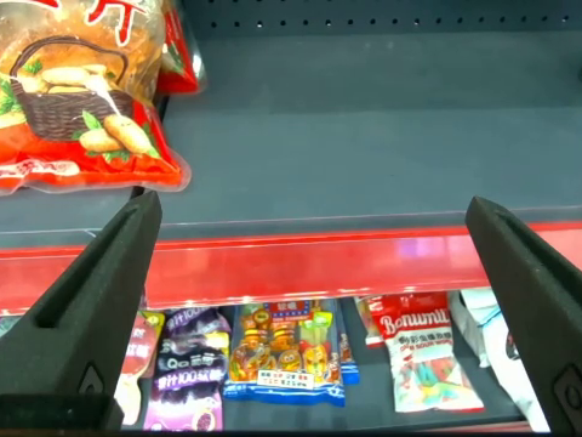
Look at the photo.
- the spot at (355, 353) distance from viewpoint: 0.586 m
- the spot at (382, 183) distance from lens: 0.256 m
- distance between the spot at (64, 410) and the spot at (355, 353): 0.566 m
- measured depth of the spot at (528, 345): 0.095 m
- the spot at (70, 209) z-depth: 0.235 m
